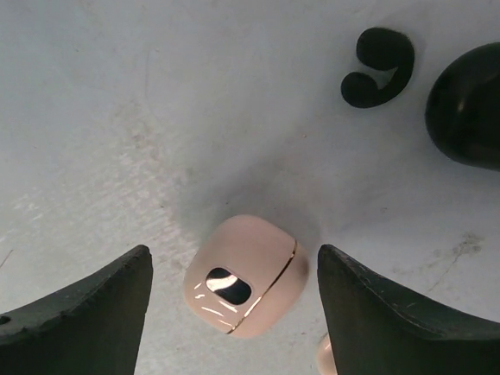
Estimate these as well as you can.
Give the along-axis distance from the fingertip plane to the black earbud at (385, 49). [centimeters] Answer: 3.6cm
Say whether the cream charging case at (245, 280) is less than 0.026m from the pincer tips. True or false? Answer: True
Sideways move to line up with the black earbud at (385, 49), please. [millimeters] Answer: Right 50mm
